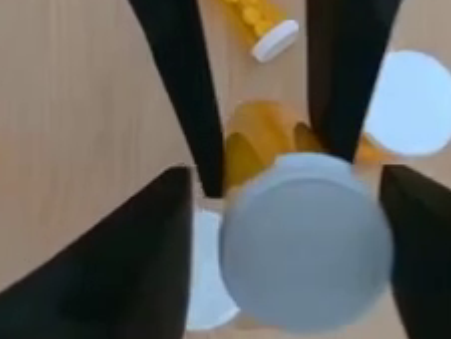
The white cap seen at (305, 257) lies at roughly 95 millimeters from the camera.
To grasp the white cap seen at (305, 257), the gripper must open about 25 millimeters.
